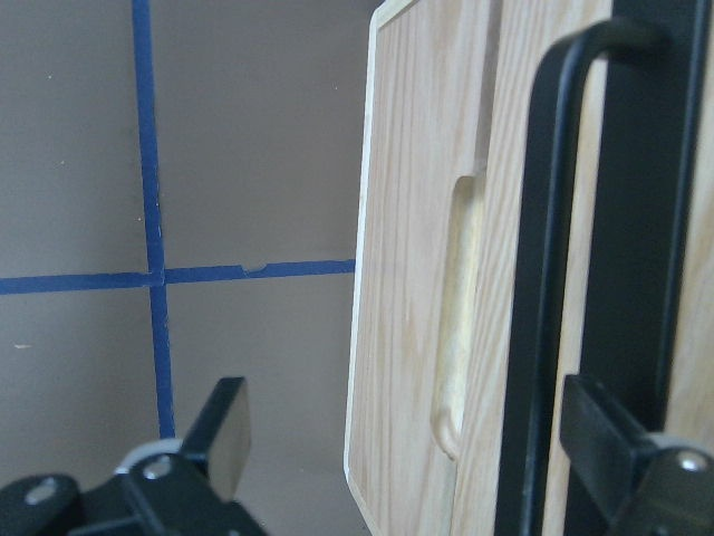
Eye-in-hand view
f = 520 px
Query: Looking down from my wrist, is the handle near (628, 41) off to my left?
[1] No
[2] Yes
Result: [1]
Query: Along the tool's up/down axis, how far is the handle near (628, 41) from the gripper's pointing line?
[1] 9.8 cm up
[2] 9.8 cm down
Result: [1]
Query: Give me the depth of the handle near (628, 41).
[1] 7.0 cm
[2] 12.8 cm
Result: [2]
